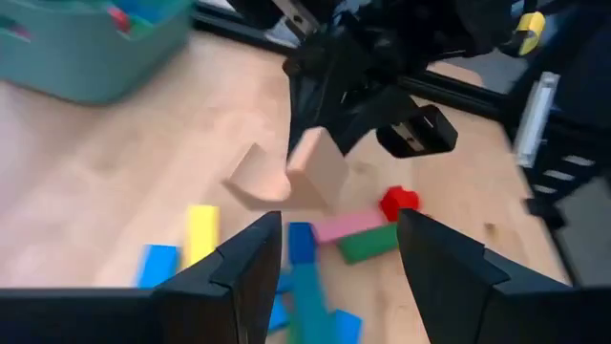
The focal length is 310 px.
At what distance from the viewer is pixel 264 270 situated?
0.263 ft

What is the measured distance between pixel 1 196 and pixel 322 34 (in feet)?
1.014

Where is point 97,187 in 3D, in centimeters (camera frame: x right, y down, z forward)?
(-20.3, 1.2, 29.6)

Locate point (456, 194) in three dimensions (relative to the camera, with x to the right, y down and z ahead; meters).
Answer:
(0.196, 0.026, 0.406)

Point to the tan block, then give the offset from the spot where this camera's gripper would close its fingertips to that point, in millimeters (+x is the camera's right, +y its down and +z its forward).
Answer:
(320, 172), offset (-4, -20, 34)

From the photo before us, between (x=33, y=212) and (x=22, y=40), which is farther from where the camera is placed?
(x=22, y=40)

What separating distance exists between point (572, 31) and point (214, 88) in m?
0.527

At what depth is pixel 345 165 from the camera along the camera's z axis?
15.9cm

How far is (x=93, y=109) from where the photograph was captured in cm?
35.9

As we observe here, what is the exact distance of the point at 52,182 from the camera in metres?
0.289

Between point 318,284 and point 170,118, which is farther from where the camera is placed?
point 170,118

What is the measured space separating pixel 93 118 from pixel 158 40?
12.8cm

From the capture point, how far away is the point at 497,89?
0.625 meters

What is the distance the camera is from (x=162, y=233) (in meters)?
0.281

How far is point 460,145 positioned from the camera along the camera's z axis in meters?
0.481

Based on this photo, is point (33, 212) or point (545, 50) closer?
point (33, 212)

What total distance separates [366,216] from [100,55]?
1.063 ft

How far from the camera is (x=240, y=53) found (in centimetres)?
51.3
